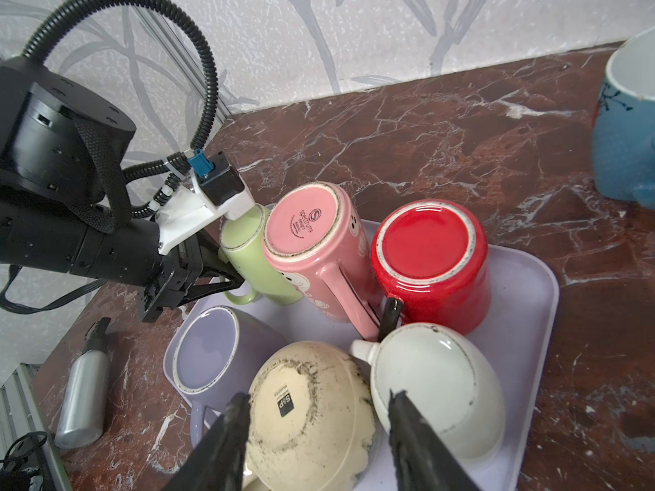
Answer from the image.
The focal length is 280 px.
Operator: Camera distance of the cream mug seen at (298, 442), in inches?
Robot: about 6.6 in
Operator: distance from camera to the inverted green mug seen at (247, 250), in inches?
Robot: about 10.4 in
Operator: Give me the range from the camera to point (509, 79). [inches]
Robot: about 15.1 in
Operator: Depth-wise, point (541, 395) or point (291, 151): which comes first?
Robot: point (541, 395)
